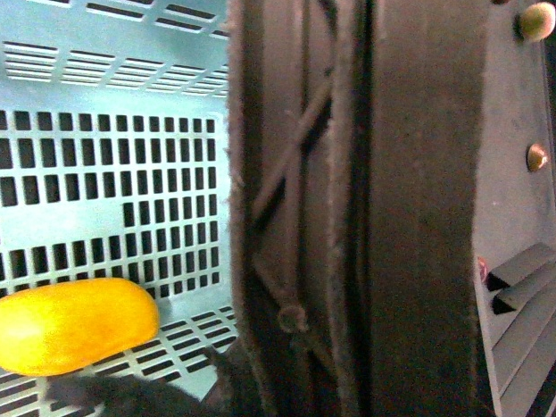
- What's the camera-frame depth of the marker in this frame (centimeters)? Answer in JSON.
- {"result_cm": null}
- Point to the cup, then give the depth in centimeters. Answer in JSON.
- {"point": null, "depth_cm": null}
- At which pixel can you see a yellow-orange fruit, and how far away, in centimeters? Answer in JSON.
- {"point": [76, 325], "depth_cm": 24.7}
